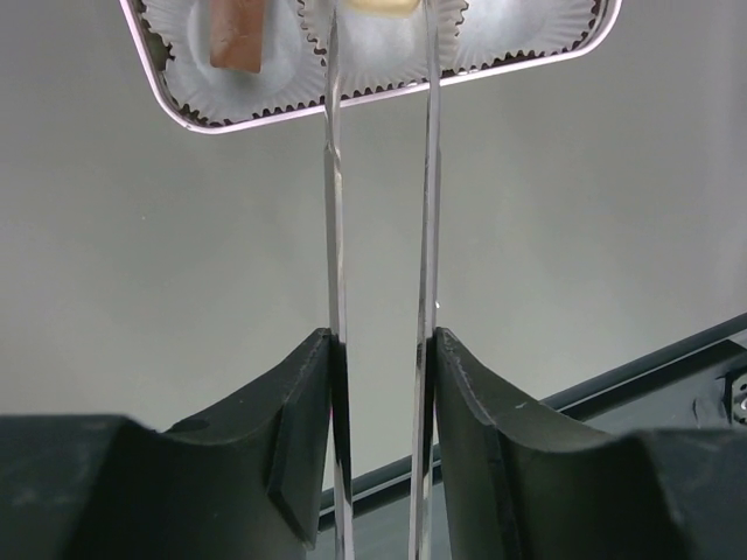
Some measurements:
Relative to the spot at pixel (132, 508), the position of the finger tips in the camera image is higher.
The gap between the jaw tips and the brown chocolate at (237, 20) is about 14.0 centimetres.
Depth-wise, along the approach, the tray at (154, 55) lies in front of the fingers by 8.7 centimetres.
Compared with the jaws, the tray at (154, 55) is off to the left.
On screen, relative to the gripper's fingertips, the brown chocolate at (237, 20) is higher.
